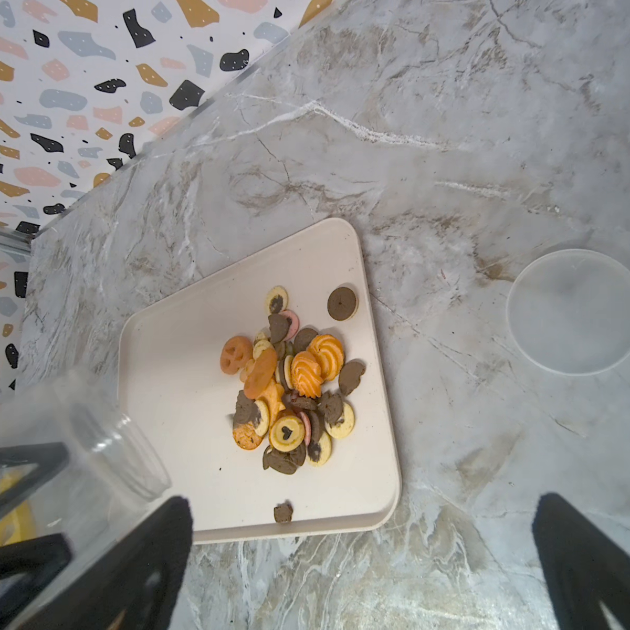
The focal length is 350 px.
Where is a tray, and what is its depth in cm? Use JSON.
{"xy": [177, 395], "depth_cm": 42.9}
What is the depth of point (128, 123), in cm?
57.8
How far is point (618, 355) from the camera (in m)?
0.238
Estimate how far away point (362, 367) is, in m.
0.320
